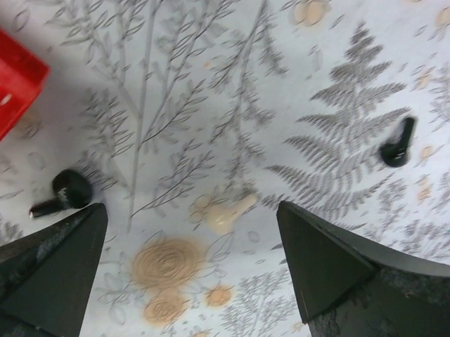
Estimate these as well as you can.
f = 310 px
- How much space is there between your fingertips and the tiny black earbud at (72,189) (m)?
- 0.056m.
